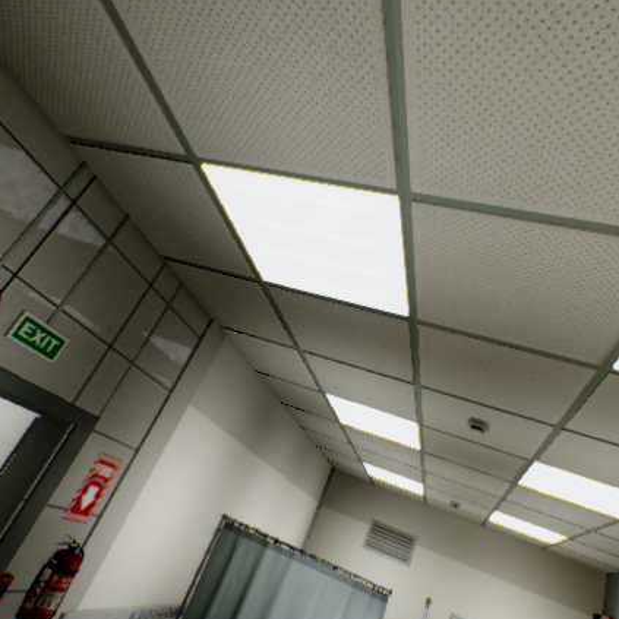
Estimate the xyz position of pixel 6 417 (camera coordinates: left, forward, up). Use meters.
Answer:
(3.83, 6.22, -1.38)

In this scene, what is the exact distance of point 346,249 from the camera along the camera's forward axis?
2.30m

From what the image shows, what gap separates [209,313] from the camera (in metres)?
3.98

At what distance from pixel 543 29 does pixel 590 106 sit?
251 mm

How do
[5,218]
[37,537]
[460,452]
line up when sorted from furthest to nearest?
1. [460,452]
2. [37,537]
3. [5,218]

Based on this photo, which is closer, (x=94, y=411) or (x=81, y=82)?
(x=81, y=82)

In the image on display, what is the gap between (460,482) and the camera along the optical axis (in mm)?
5720

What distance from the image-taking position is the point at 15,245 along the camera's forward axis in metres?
2.38

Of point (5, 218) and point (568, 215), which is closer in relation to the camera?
point (568, 215)

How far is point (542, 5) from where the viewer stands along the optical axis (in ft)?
3.52

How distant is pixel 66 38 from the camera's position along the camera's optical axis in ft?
6.10

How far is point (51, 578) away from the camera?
2.95 metres

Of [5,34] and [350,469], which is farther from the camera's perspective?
[350,469]

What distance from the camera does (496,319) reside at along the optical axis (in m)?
2.28

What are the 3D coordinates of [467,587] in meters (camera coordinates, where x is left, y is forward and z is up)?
(-2.65, 7.60, -4.63)

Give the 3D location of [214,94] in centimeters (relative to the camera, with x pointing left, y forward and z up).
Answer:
(35, 178, 80)

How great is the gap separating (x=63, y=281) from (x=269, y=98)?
1684mm

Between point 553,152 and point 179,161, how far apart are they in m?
1.63

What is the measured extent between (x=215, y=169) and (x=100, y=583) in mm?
3231

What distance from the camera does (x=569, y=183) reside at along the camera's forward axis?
4.75 feet

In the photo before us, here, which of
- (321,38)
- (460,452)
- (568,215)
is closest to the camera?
(321,38)

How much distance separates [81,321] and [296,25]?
7.07 feet

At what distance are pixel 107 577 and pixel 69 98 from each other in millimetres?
3345
